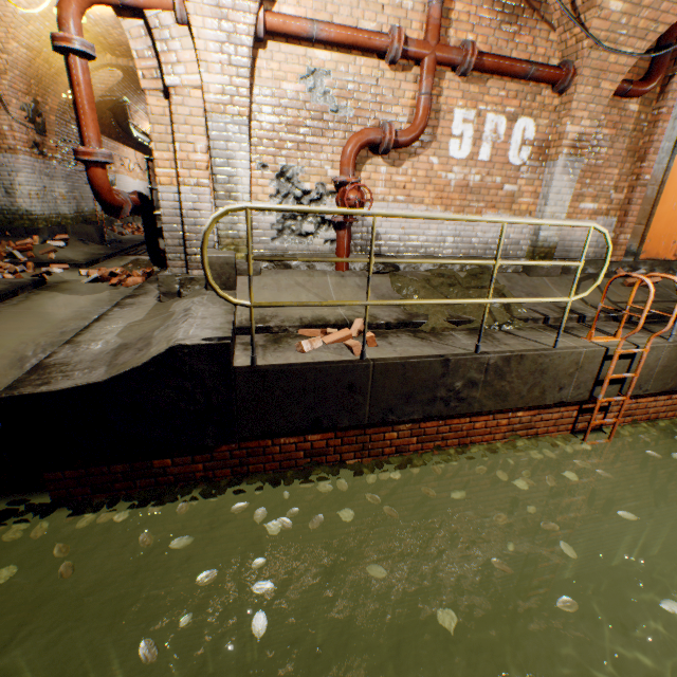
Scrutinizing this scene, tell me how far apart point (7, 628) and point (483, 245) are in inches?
304

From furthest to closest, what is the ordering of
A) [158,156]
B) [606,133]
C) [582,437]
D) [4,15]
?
[4,15]
[606,133]
[582,437]
[158,156]

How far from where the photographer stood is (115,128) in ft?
40.9

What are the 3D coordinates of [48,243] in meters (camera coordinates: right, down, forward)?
(-6.95, -2.27, 8.10)

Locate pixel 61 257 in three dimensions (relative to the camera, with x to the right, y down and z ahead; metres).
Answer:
(-6.31, -1.85, 7.73)

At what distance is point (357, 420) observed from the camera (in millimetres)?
3361

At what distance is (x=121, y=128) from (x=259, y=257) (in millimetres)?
13772

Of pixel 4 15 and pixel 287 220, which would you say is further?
pixel 4 15

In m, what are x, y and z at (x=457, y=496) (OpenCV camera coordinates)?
(1.15, 1.52, 3.26)

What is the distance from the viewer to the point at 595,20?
423 centimetres

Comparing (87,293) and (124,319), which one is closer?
(124,319)

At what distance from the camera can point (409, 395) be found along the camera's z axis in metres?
3.41

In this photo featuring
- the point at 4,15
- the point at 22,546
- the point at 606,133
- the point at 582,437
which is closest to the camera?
the point at 22,546

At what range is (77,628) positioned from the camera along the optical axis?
3781 millimetres

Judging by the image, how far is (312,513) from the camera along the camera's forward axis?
3756mm

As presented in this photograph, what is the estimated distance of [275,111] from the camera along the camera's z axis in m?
4.22

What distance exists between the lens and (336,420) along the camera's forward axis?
130 inches

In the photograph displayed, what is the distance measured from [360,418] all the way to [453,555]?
115 inches

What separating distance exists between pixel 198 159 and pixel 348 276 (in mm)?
2387

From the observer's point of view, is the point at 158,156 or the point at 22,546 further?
the point at 158,156

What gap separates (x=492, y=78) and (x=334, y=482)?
570cm

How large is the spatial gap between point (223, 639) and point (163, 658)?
0.69 meters

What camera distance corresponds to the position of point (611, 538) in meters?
5.60
